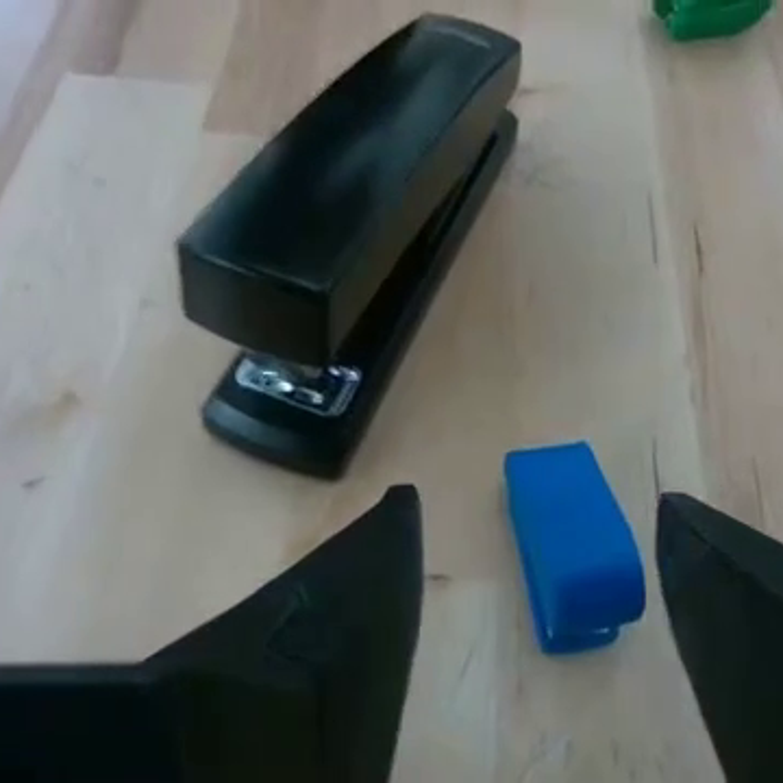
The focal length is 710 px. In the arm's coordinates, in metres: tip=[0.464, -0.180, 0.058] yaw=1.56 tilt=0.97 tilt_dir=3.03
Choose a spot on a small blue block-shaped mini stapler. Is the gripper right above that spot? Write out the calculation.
Small blue block-shaped mini stapler: at (570, 542)
Where the gripper would land: (503, 600)
Error right in the image: about 0.009 m
Error up in the image: about 0.004 m
Image right, in the arm's axes = (cos(yaw), sin(yaw)) = (cos(1.56), sin(1.56)) = (0.011, 1.000)
Image up, in the arm's axes = (-sin(yaw), cos(yaw)) = (-1.000, 0.011)
Move = error right * image right + error up * image up = 0.009 * (0.011, 1.000) + 0.004 * (-1.000, 0.011) = (-0.004, 0.009) m
Goal = tip + move = (0.464, -0.180) + (-0.004, 0.009) = (0.460, -0.171) m
Length of the move = sqrt((-0.004)^2 + 0.009^2) = 0.010 m
Lined up (within 0.02 m)? 0.010 < 0.02, so yes
